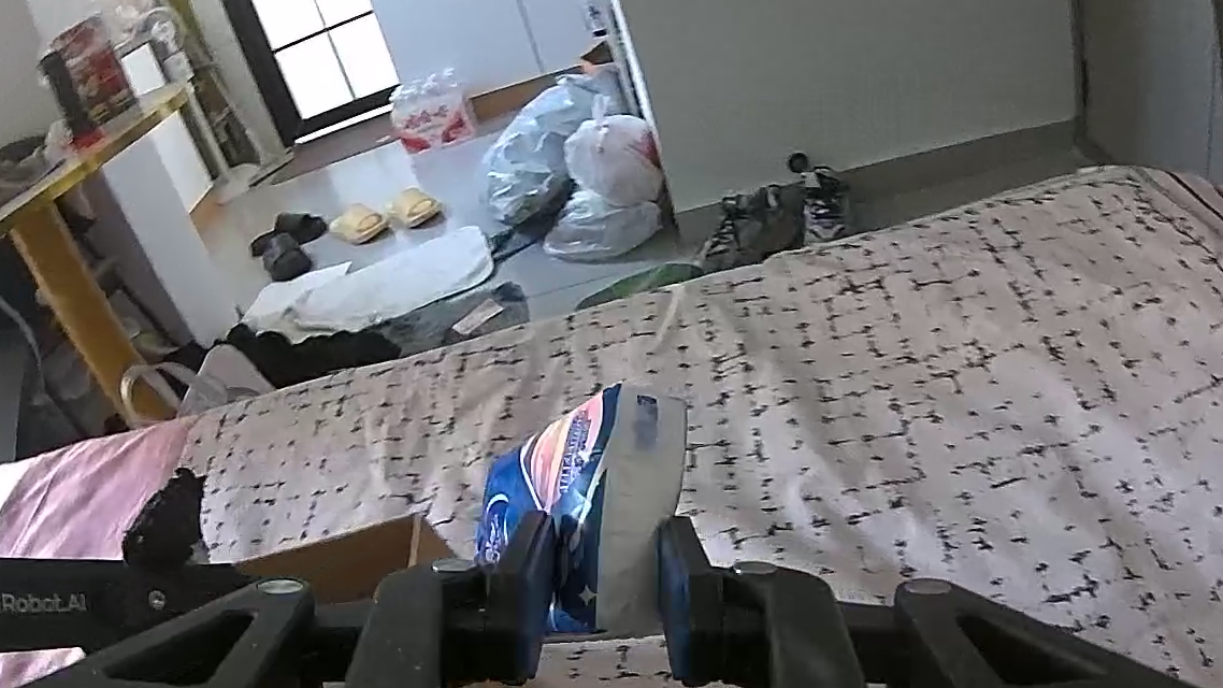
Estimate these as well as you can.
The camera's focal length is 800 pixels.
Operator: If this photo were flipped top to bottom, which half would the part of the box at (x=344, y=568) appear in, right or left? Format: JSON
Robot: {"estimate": "left"}
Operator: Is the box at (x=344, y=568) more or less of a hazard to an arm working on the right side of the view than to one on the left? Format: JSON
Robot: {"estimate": "less"}
